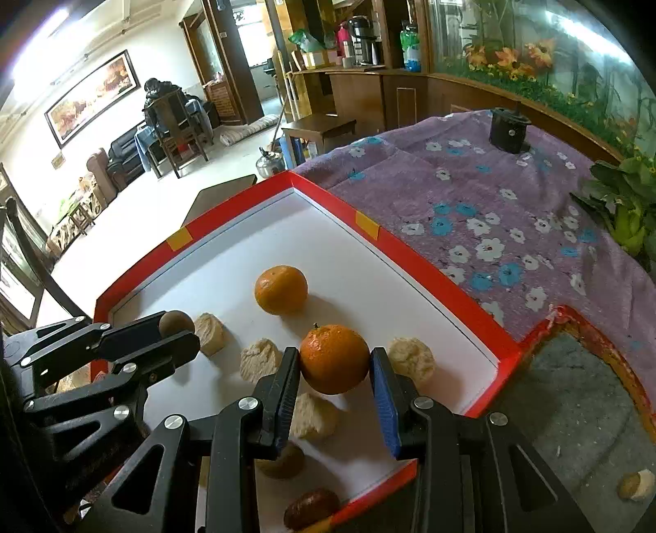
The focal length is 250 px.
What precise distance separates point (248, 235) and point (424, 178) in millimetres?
196

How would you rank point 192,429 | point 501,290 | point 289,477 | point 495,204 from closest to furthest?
1. point 192,429
2. point 289,477
3. point 501,290
4. point 495,204

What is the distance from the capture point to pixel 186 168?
2.360m

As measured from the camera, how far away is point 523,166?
247 millimetres

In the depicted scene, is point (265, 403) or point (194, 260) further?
point (194, 260)

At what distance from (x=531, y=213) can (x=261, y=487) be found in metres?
0.329

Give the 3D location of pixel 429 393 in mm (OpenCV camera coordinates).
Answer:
(55, 56, 124)

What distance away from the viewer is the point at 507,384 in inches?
4.60

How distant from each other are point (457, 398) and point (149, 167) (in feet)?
12.449

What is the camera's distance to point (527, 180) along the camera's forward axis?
229 millimetres

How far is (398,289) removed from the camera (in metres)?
0.166

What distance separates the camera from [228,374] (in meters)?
0.147

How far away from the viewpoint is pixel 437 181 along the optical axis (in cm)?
24.1

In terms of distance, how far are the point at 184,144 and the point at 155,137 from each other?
42.7 cm

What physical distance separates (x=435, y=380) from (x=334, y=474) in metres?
0.075

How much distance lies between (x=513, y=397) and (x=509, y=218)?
0.567 ft

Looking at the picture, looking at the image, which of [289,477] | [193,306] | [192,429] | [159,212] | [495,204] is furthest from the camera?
[159,212]

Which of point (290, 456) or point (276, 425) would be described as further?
point (290, 456)

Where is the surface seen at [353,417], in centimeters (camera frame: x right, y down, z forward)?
(1.2, 6.8, 12.3)

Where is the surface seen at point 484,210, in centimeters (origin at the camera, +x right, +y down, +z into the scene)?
(15.1, -8.0, 20.6)

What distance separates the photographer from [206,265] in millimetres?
212

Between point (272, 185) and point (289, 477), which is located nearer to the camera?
point (289, 477)

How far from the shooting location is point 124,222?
198.2cm
